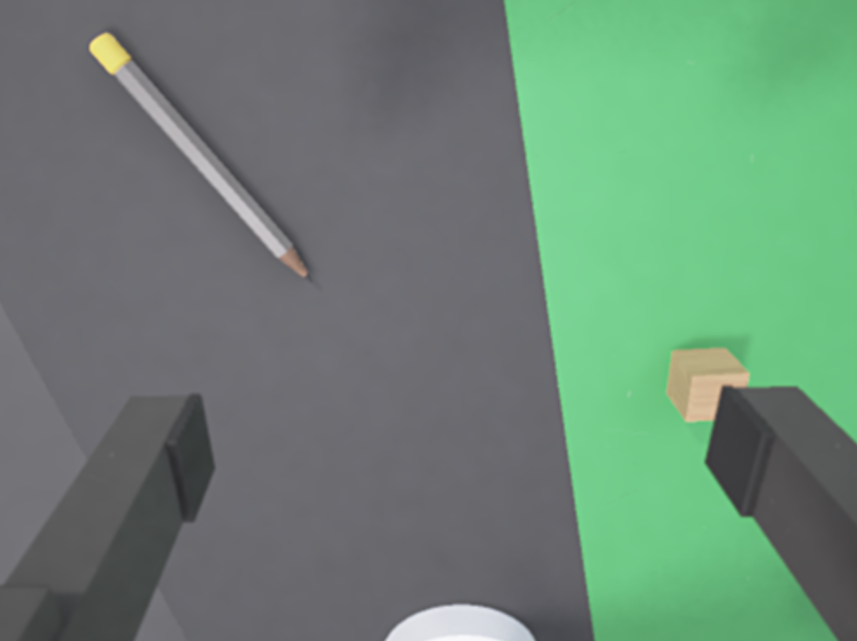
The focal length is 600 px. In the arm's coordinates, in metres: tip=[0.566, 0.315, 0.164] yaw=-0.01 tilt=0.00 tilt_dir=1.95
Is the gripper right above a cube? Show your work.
Cube: at (701, 381)
Going straight down, the gripper lands at: (427, 217)
Gap right in the picture ≈ 0.109 m
Gap up in the picture ≈ -0.064 m
Picture right, in the arm's axes = (cos(yaw), sin(yaw)) = (cos(-0.01), sin(-0.01)) = (1.000, -0.010)
Picture up, in the arm's axes = (-sin(yaw), cos(yaw)) = (0.010, 1.000)
Move = gap right · picture right + gap up · picture up = 0.109 · (1.000, -0.010) + (-0.064) · (0.010, 1.000) = (0.108, -0.065) m
Target = tip + move = (0.566, 0.315) + (0.108, -0.065) = (0.674, 0.250) m
Distance to move = √(0.108² + (-0.065)²) = 0.126 m
Lined up (within 0.02 m)? 0.126 ≥ 0.02, so no
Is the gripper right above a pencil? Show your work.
Pencil: at (195, 150)
Going straight down, the gripper lands at: (427, 217)
Gap right in the picture ≈ -0.087 m
Gap up in the picture ≈ 0.031 m
Picture right, in the arm's axes = (cos(yaw), sin(yaw)) = (cos(-0.01), sin(-0.01)) = (1.000, -0.010)
Picture up, in the arm's axes = (-sin(yaw), cos(yaw)) = (0.010, 1.000)
Move = gap right · picture right + gap up · picture up = -0.087 · (1.000, -0.010) + 0.031 · (0.010, 1.000) = (-0.087, 0.032) m
Target = tip + move = (0.566, 0.315) + (-0.087, 0.032) = (0.479, 0.347) m
Distance to move = √((-0.087)² + 0.032²) = 0.093 m
Lined up (within 0.02 m)? 0.093 ≥ 0.02, so no
